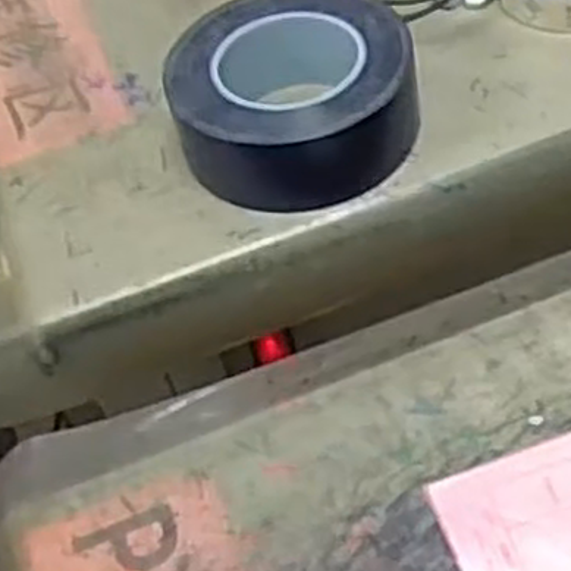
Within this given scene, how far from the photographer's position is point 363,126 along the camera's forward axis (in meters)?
0.570

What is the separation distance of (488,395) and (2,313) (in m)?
0.255

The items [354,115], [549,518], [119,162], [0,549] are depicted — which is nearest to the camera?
[549,518]

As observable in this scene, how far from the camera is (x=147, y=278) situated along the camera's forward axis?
579 millimetres

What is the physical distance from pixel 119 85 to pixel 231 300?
177 mm

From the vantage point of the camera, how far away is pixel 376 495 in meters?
0.477

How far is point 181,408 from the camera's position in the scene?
526 millimetres

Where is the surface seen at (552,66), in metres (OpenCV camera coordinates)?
(0.155, -0.127, 0.625)

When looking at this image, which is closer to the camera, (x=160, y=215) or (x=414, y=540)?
(x=414, y=540)

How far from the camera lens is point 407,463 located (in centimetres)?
48.3

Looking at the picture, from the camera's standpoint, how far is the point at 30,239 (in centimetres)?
59.4

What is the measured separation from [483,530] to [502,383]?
7.2 centimetres

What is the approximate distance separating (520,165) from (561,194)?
29mm

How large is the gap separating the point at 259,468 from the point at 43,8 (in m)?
0.386

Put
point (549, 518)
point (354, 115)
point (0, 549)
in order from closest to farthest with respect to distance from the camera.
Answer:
point (549, 518) < point (0, 549) < point (354, 115)

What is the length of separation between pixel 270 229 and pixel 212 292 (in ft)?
0.146

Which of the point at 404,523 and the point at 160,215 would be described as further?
the point at 160,215

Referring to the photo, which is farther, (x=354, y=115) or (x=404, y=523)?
(x=354, y=115)

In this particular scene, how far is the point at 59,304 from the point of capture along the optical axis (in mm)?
564

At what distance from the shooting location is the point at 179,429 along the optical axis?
512 mm

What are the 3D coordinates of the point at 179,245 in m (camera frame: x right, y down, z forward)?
(-0.055, -0.021, 0.591)

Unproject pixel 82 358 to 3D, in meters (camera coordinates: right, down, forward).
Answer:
(-0.103, 0.037, 0.591)

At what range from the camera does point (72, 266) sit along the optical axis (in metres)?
0.581
